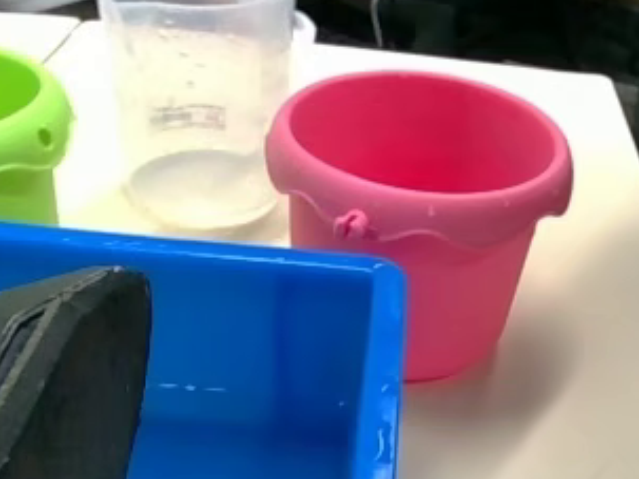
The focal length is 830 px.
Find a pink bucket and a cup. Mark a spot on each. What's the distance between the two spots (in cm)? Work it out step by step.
Pink bucket: pixel (431, 174), depth ~ 36.4 cm
Cup: pixel (186, 24), depth ~ 34.5 cm
Offset across the image ~ 11.9 cm
Depth offset = 36.4 - 34.5 = 1.9 cm
Total distance = sqrt(offset across the image**2 + depth offset**2) = sqrt(11.9**2 + 1.9**2) = 12.1 cm
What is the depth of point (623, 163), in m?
0.498
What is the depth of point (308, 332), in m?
0.264
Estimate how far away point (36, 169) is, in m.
0.286
